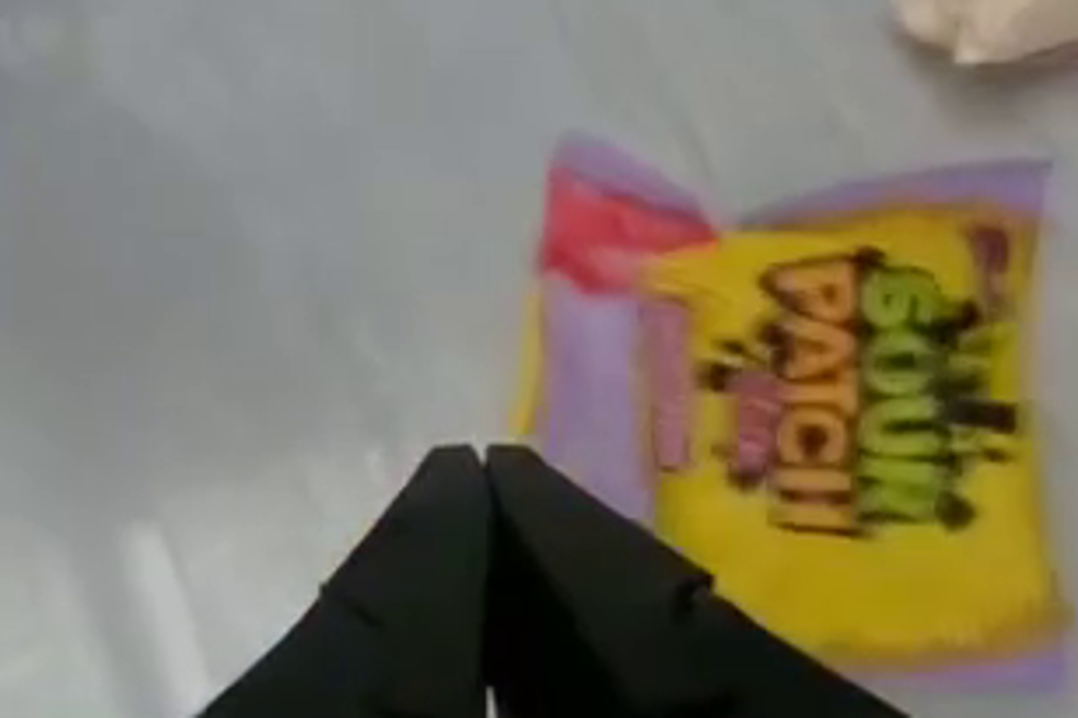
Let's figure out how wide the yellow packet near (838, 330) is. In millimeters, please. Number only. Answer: 51
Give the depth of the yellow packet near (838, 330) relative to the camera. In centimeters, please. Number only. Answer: 15.7
